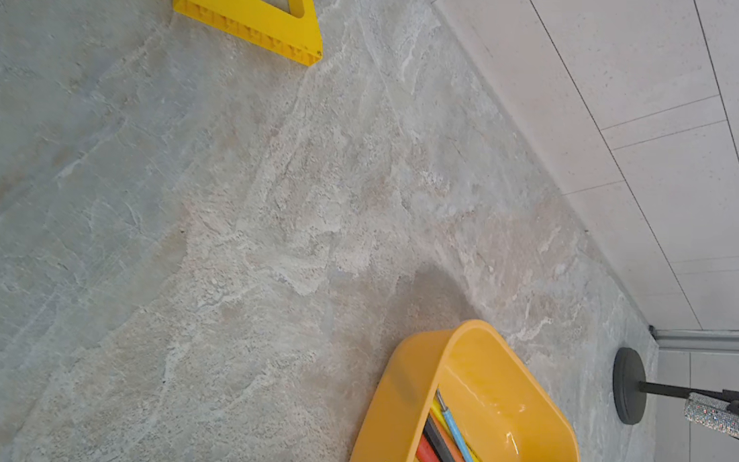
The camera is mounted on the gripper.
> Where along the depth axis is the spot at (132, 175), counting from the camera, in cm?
23.8 cm
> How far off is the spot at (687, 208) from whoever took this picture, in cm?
57.8 cm
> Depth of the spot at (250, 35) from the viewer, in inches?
11.3 in
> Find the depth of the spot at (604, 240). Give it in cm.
68.4 cm
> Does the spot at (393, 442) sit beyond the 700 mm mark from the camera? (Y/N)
N
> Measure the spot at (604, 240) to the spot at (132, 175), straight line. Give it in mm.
665 mm
